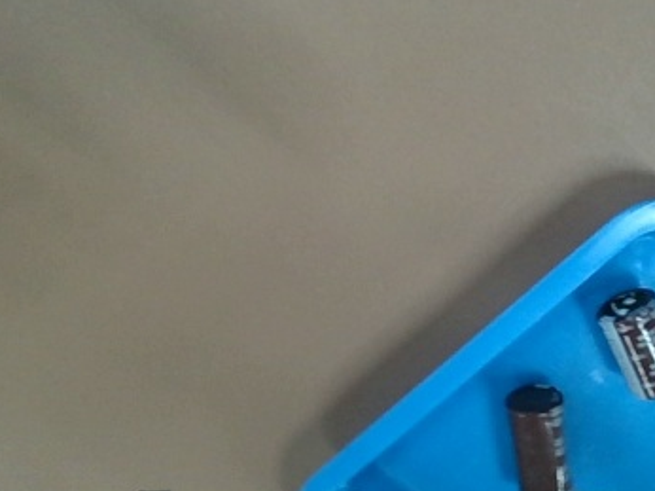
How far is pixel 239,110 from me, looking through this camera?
Roughly 13.8in
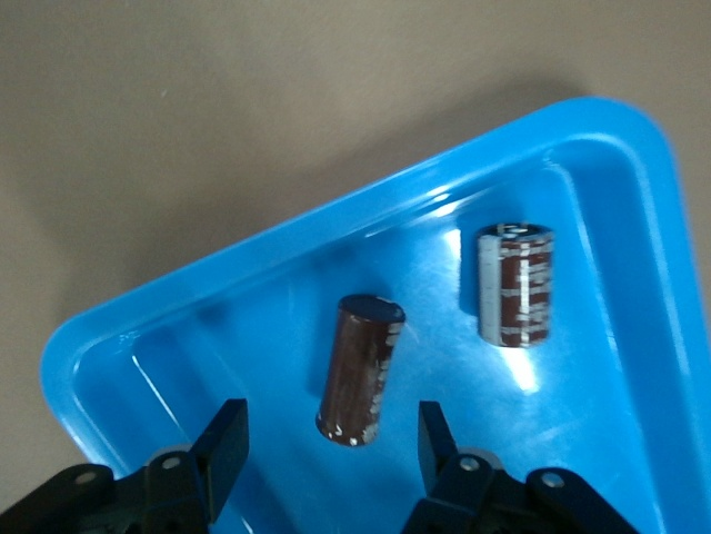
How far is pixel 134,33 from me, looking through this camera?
Roughly 6.5in
